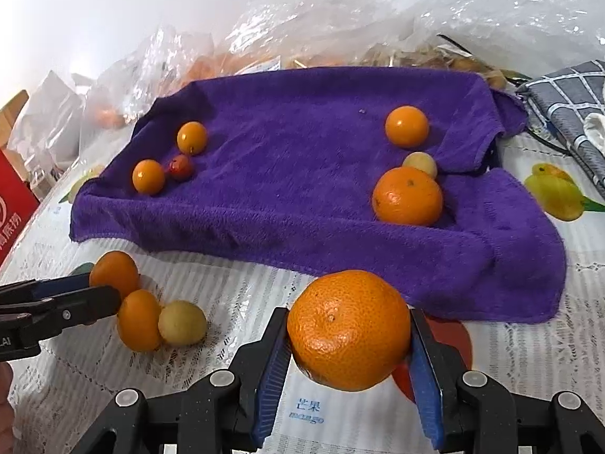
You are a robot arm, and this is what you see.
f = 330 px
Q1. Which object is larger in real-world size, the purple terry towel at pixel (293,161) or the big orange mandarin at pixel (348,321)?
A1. purple terry towel

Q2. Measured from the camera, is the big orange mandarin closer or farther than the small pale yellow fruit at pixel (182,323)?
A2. closer

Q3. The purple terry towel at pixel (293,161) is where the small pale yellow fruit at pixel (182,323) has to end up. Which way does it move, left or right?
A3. right

